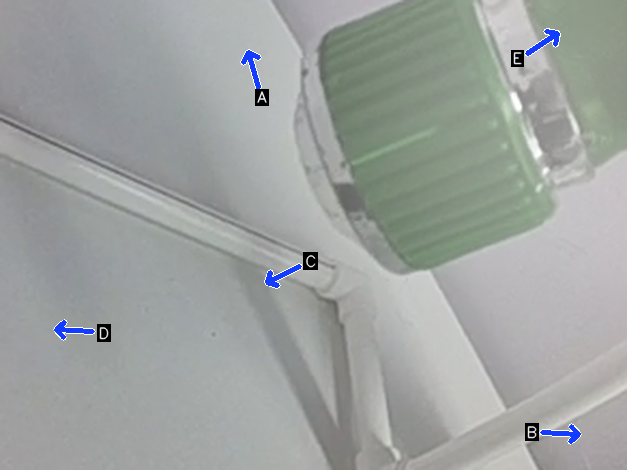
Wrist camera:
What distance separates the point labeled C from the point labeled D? 20.1 cm
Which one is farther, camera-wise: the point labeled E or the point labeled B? The point labeled B
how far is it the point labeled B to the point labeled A 53.6 cm
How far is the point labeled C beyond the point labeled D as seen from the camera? 15.7 cm
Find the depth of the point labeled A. 76.6 cm
